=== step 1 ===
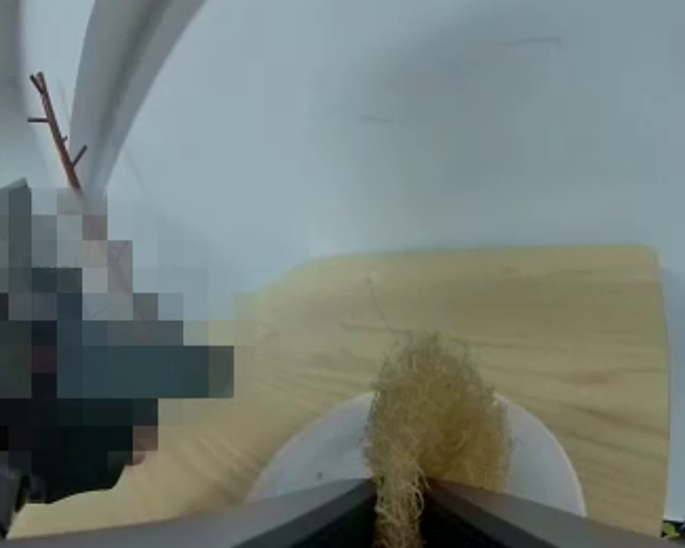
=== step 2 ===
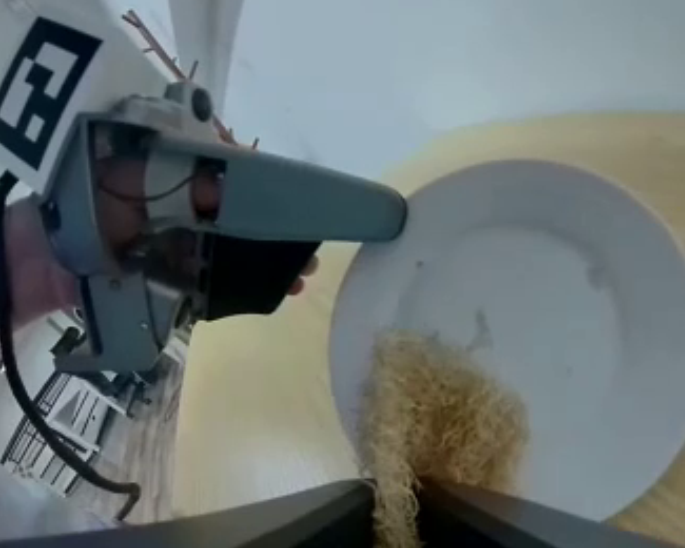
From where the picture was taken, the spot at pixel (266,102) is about 1334 mm away.
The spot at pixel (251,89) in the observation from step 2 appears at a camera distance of 1372 mm.
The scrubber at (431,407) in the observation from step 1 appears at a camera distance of 101 mm.
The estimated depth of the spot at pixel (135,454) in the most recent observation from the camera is 2558 mm.
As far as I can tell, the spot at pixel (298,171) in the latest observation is 128 mm from the camera.
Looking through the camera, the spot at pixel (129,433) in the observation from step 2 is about 2994 mm away.
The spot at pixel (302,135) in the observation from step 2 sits 1284 mm from the camera.
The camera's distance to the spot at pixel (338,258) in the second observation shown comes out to 384 mm.
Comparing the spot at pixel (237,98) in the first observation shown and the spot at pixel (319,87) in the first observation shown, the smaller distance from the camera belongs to the spot at pixel (319,87) in the first observation shown.
